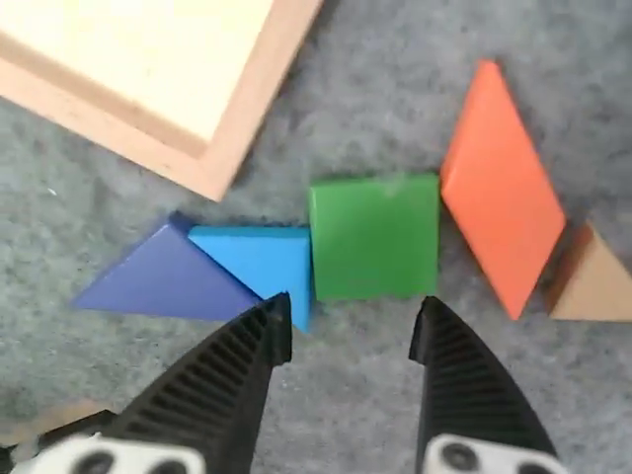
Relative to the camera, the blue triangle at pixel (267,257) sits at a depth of 132 mm.
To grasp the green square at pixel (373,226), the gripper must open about 35 mm.
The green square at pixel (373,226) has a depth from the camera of 123 mm.
